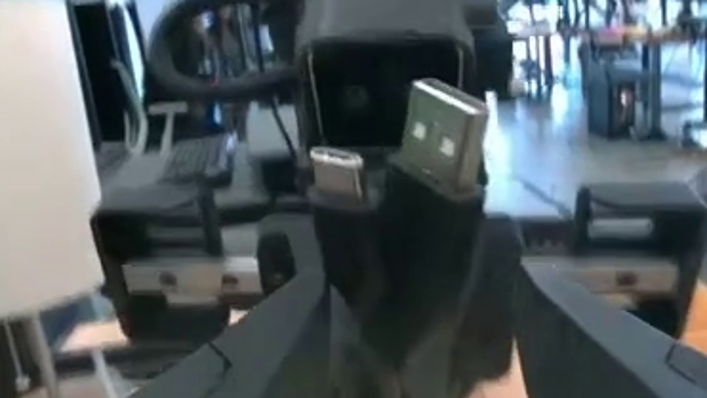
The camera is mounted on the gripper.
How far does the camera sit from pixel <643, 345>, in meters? Pixel <643, 345> appears at a camera distance of 0.075 m.
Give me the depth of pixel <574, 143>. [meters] The distance between the lens and pixel <574, 143> is 4.658 m.
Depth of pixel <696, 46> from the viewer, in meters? From where the picture was taken, pixel <696, 46> is about 4.229 m away.
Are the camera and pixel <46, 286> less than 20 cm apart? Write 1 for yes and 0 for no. 0
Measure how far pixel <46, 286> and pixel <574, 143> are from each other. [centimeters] The straight-line distance between pixel <46, 286> and pixel <574, 143> is 460.9 cm.
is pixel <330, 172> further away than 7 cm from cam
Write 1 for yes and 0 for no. 1
